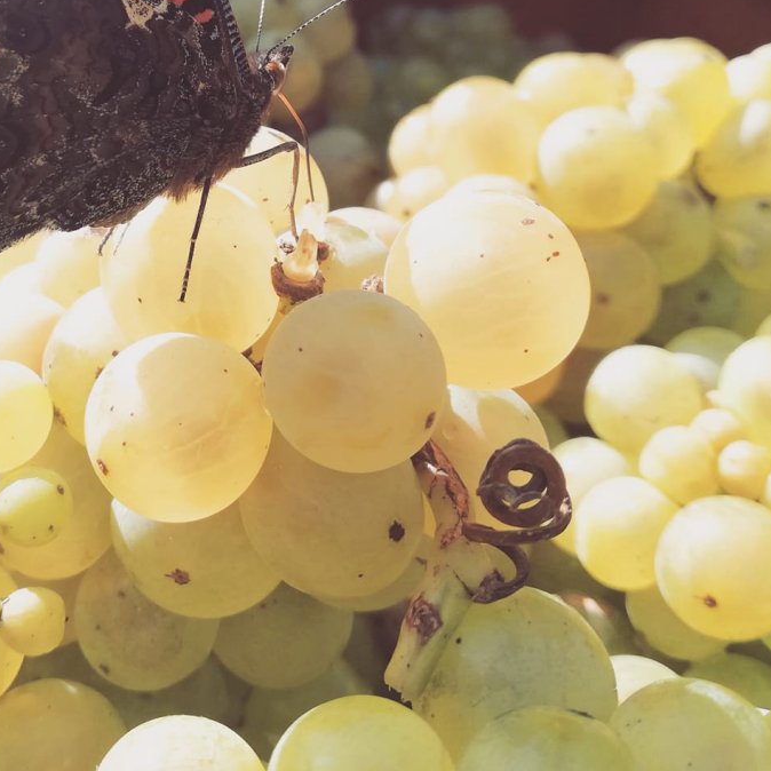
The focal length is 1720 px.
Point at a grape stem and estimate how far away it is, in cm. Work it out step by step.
Pixel: (473, 548)
Edges: (394, 691), (534, 443)
Span in pixels = sqrt((534 - 394)**2 + (691 - 443)**2) = 285 px
Actual span ~ 1.9 cm
Distance from the camera = focal length * actual span / span in pixels = 1720 * 1.9 / 285 = 11.5 cm
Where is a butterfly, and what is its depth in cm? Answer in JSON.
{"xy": [82, 31], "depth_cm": 14.4}
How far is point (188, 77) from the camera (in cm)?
14.6
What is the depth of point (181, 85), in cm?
14.6
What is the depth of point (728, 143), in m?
0.16
